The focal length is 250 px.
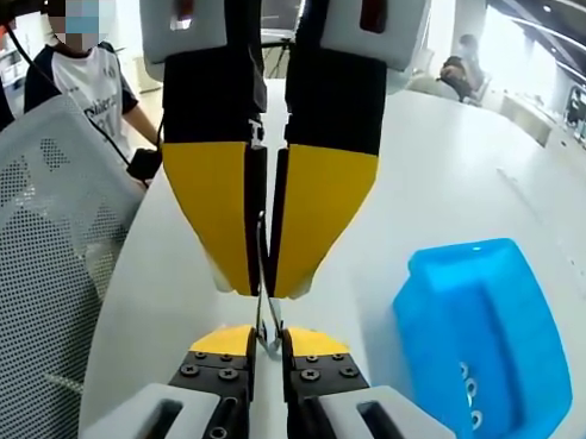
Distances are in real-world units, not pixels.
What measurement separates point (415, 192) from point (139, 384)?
327mm

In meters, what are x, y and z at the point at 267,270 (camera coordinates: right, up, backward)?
(-0.008, -0.015, -0.074)

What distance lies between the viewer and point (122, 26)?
2532 mm

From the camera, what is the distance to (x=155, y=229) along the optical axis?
217mm

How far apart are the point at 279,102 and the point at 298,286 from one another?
48.4 centimetres

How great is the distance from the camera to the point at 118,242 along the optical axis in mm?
218

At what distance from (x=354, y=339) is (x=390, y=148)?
0.981 feet

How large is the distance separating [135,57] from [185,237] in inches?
155.04

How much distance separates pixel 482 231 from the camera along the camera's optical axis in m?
0.236

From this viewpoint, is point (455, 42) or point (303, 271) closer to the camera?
point (303, 271)

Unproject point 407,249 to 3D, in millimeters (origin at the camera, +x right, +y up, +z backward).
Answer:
(106, -28, -215)

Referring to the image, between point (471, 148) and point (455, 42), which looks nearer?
point (471, 148)

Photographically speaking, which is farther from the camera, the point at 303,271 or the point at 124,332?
the point at 124,332

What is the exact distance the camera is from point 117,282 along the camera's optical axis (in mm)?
169

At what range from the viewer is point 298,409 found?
0.057 m

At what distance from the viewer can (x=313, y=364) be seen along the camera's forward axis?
76 millimetres

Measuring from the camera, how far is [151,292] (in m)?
0.169
